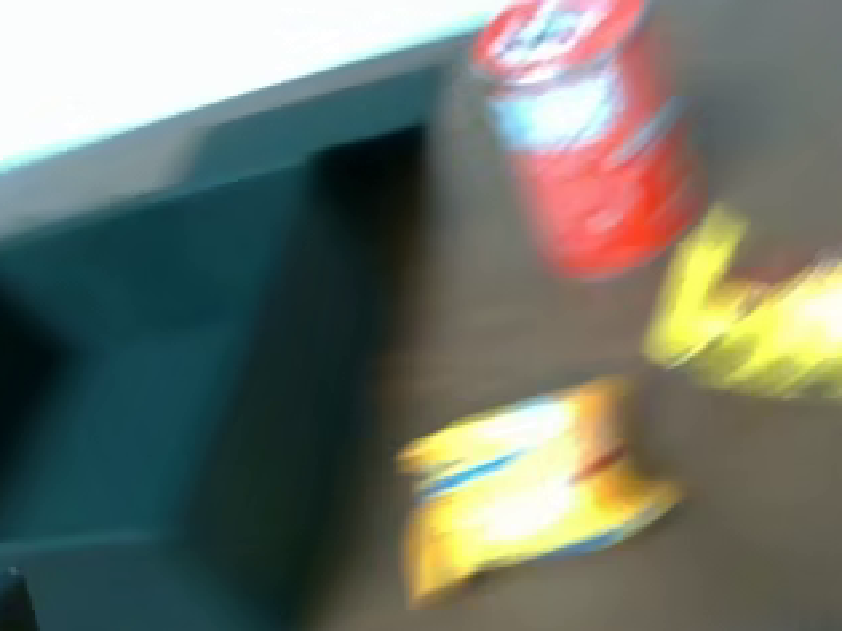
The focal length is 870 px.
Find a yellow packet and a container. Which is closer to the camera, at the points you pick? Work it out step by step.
Yellow packet: at (533, 490), depth: about 27.3 cm
Container: at (586, 108), depth: about 32.6 cm
Compare the depths: 27.3 < 32.6
Answer: yellow packet
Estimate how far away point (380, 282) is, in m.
0.40
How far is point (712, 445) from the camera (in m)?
0.28
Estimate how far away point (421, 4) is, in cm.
62.7
